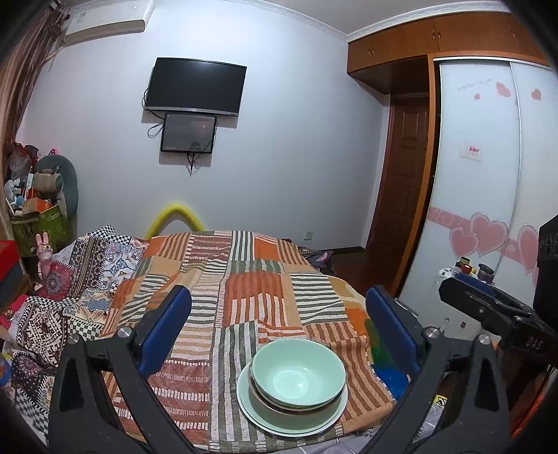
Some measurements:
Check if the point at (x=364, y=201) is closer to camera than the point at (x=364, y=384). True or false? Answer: false
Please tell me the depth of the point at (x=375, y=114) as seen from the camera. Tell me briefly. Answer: About 6.8 feet.
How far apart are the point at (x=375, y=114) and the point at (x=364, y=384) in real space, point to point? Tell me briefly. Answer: Straight line: 8.5 feet.
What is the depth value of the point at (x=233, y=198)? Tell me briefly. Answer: Around 5.7 feet.
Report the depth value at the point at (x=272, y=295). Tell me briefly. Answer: The camera is 1.8 feet from the point at (x=272, y=295).
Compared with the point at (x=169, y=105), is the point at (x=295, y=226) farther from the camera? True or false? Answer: true
